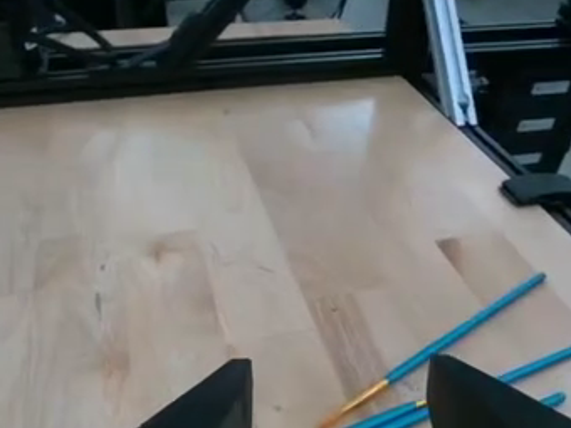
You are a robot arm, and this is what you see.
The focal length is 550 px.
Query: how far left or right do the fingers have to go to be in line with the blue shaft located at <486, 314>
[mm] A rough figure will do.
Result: 95 right
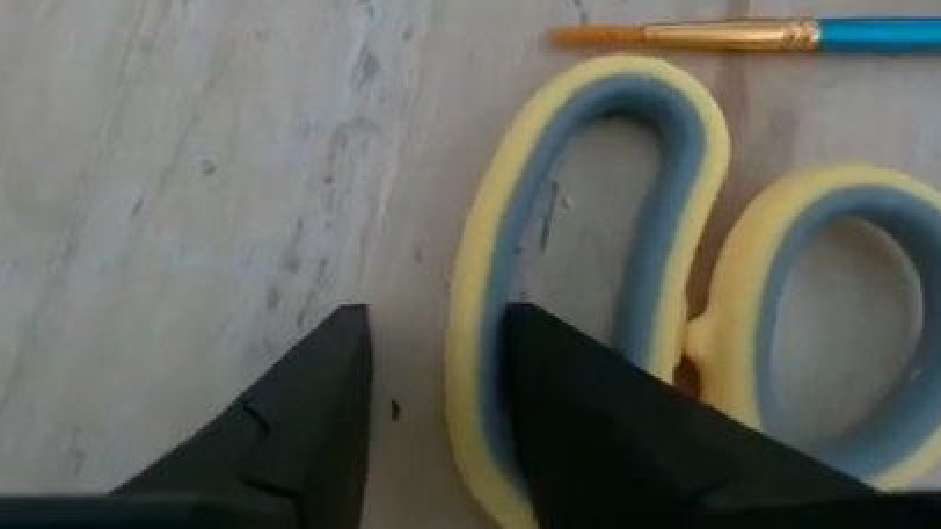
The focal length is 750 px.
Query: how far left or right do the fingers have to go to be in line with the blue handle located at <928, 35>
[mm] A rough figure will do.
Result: 62 right
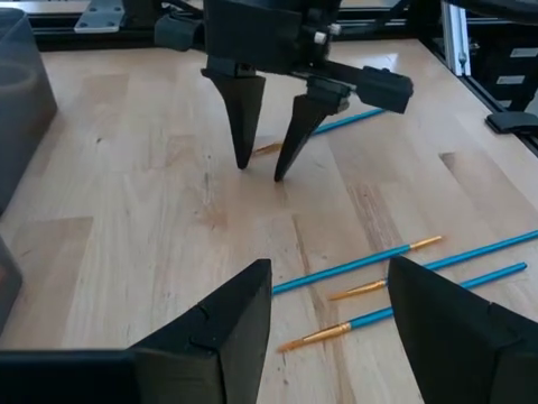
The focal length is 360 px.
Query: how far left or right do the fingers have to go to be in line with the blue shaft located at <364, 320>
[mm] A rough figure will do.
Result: 30 right
